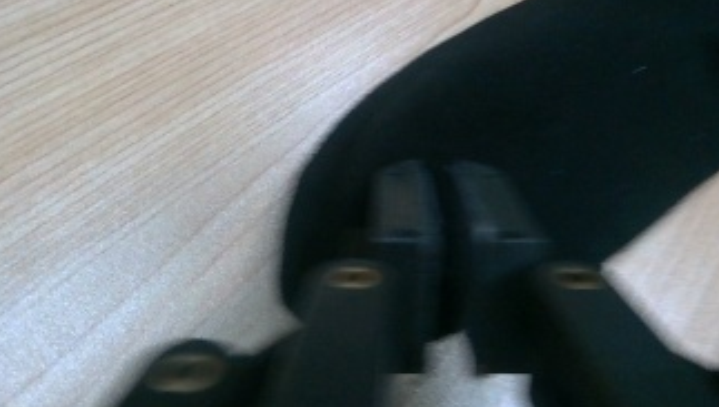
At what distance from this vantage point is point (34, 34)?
0.406 feet

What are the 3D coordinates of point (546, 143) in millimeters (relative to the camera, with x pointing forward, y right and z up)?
(113, 45, 15)

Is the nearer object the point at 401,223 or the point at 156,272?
the point at 401,223

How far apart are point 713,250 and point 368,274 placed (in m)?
0.105

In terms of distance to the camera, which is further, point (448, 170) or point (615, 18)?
point (615, 18)

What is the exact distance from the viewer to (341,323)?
0.206ft

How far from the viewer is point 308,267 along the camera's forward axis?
96 mm

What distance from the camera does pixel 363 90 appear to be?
0.128 m

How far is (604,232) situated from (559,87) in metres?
0.042

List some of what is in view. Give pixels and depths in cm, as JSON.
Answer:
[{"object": "black fabric", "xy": [608, 85], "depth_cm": 12.7}]

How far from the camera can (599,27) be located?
5.49 inches

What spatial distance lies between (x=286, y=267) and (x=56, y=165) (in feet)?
0.186

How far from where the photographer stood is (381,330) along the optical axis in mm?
61

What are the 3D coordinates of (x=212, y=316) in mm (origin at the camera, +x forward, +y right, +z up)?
(102, -30, -23)

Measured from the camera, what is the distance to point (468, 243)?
77mm

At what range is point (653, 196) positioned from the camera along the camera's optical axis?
4.40 inches

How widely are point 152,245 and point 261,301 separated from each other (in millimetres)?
26

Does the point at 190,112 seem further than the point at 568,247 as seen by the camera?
Yes
